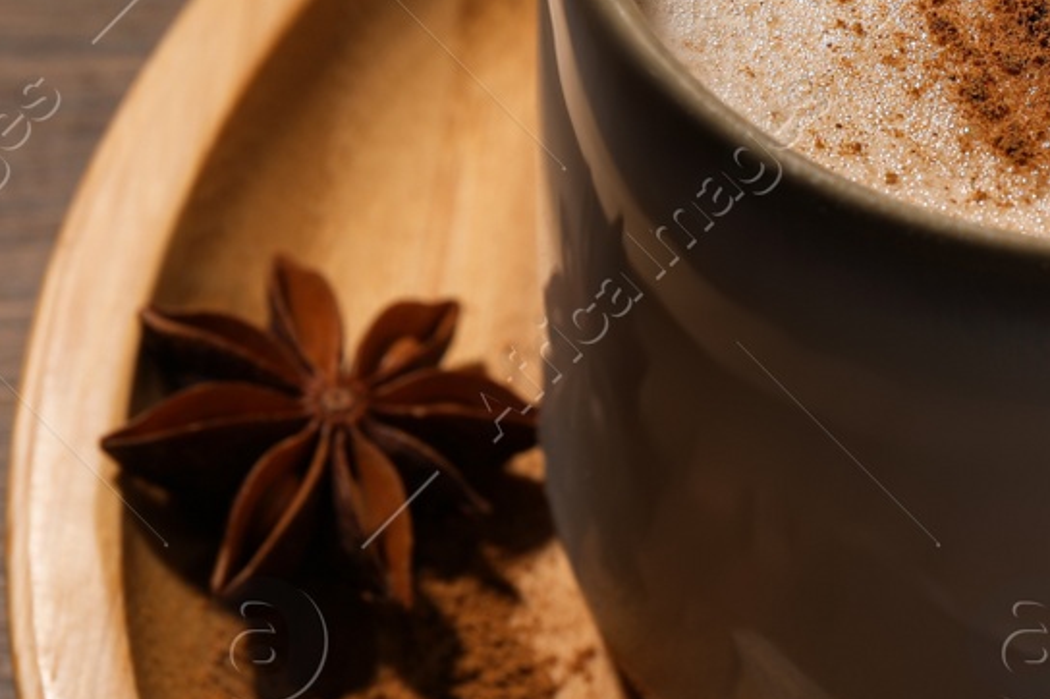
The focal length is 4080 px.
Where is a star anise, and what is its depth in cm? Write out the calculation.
Location: (319, 425)
Opposite edges: (103, 437), (535, 429)
Size in the image = sqrt((535 - 103)**2 + (437 - 429)**2) = 432 px
Actual size ~ 3.3 cm
Distance = focal length * actual size / size in the image = 4080 * 3.3 / 432 = 31.2 cm
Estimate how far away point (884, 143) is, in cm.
25.5
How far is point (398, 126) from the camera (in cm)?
33.3
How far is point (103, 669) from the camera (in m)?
0.29
